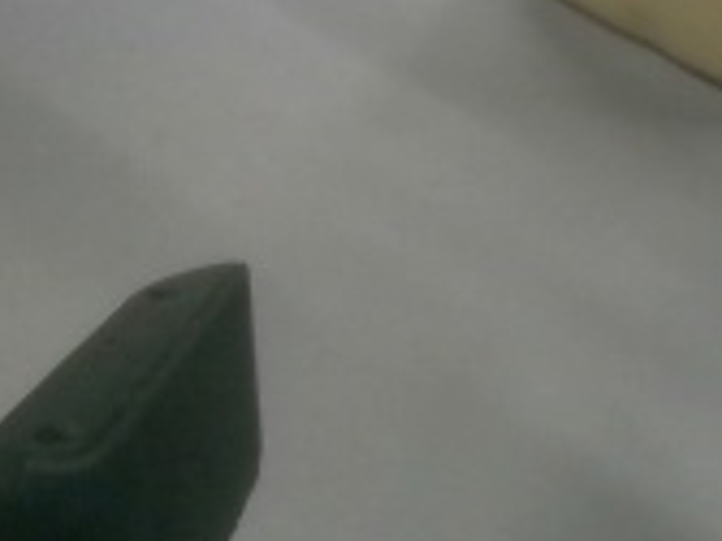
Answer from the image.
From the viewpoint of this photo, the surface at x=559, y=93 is 0.186 meters away.
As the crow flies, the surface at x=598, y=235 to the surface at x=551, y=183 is 0.015 meters.
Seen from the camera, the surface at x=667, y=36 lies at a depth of 0.175 meters.
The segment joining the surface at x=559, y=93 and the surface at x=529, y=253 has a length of 0.039 meters.
